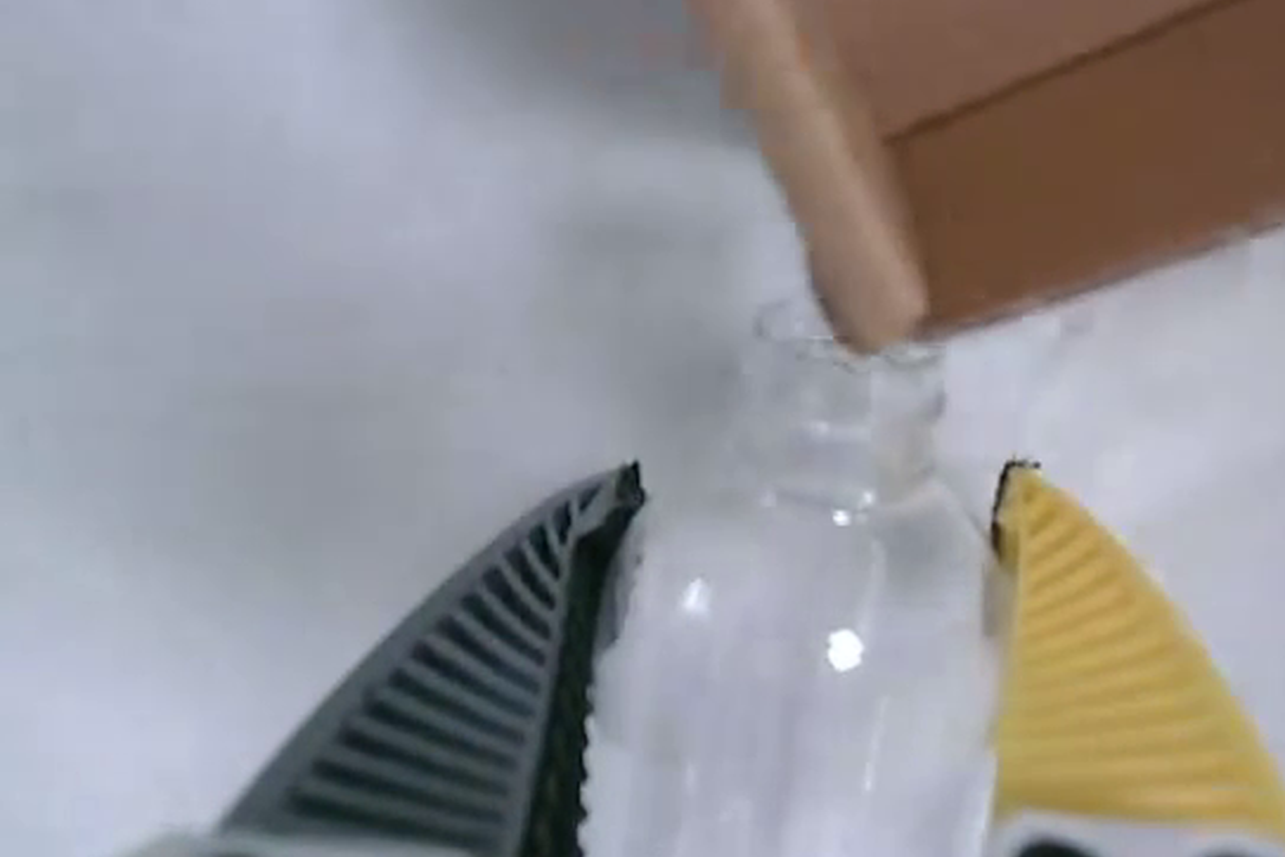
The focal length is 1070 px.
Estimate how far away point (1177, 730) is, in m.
0.09
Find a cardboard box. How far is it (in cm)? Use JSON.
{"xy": [1059, 27], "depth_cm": 11.4}
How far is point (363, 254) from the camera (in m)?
0.12
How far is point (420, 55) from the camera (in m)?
0.12
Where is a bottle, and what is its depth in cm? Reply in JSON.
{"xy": [796, 673], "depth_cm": 9.9}
